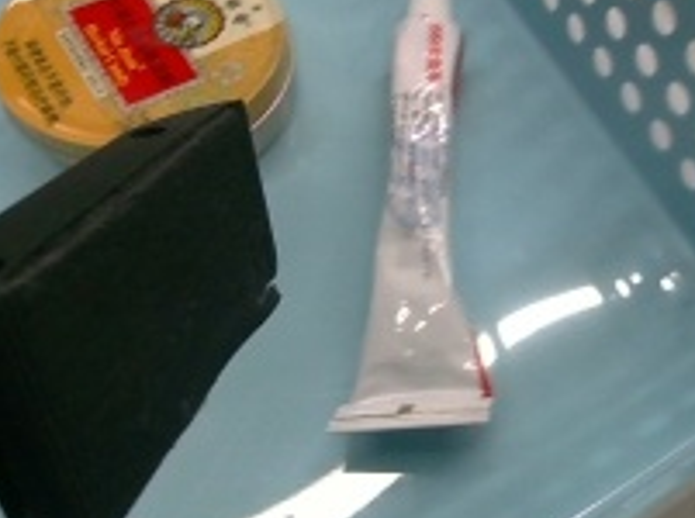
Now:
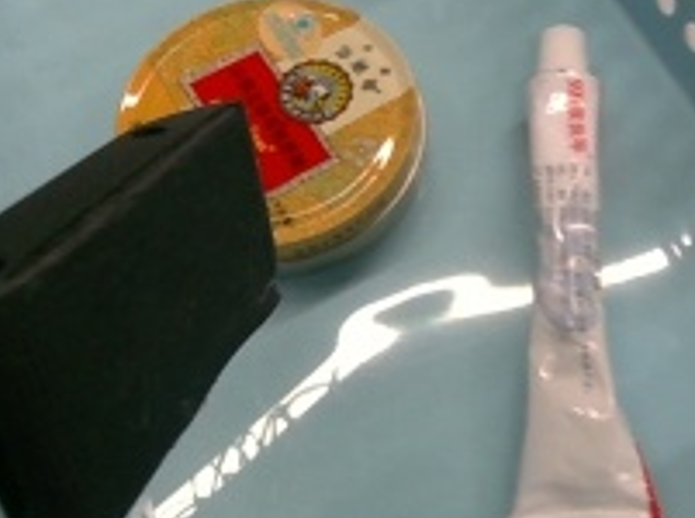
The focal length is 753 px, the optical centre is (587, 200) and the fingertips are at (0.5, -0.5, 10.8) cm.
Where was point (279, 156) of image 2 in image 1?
[149, 73]
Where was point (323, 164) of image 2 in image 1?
[190, 81]
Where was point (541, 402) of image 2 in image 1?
[383, 292]
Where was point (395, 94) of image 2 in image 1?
[265, 27]
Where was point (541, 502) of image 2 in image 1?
[380, 381]
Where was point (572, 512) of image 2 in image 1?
[411, 392]
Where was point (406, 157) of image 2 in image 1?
[270, 79]
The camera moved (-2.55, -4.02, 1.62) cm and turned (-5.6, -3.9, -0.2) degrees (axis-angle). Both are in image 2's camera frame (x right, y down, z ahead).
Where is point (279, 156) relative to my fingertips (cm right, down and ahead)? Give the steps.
In image 1: (149, 73)
Lens distortion: small
Corrected for the turn = (149, 73) rotated by (5.6, 3.9, 0.2) degrees = (207, 0)
Parallax in y = 0 - 156 = -156 px
Pixels from centre = 0 - 200 = -200 px
Depth = (focal length * move down - pixels from centre * move ahead) / parallax = (753 * (-4.02) - (-200) * 1.62) / (-156) = (-3027.06 - (-324)) / (-156) = -2703.06 / (-156) = 17.3 cm
Right of the camera = (x - centre x) * depth / focal length = (279 - 587) * 17.3 / 753 = -7.1 cm
Down from the camera = (y - centre y) * depth / focal length = (156 - 200) * 17.3 / 753 = -1.0 cm
Offset = (right, down, depth) - fingertips = (-7.1, -1.0, 17.3) - (0.5, -0.5, 10.8) = (-7.6, -0.5, 6.5) cm
Between the fingers? no
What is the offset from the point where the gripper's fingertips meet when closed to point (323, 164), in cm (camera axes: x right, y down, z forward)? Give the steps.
In image 1: (190, 81)
Lens distortion: small
Corrected for the turn = (190, 81) rotated by (5.6, 3.9, 0.2) degrees = (247, 8)
Parallax in y = 8 - 164 = -156 px
Pixels from centre = 8 - 200 = -192 px
Depth = (focal length * move down - pixels from centre * move ahead) / parallax = (753 * (-4.02) - (-192) * 1.62) / (-156) = (-3027.06 - (-311.04)) / (-156) = -2716.02 / (-156) = 17.4 cm
Right of the camera = (x - centre x) * depth / focal length = (323 - 587) * 17.4 / 753 = -6.1 cm
Down from the camera = (y - centre y) * depth / focal length = (164 - 200) * 17.4 / 753 = -0.8 cm
Offset = (right, down, depth) - fingertips = (-6.1, -0.8, 17.4) - (0.5, -0.5, 10.8) = (-6.6, -0.3, 6.6) cm
Between the fingers? no
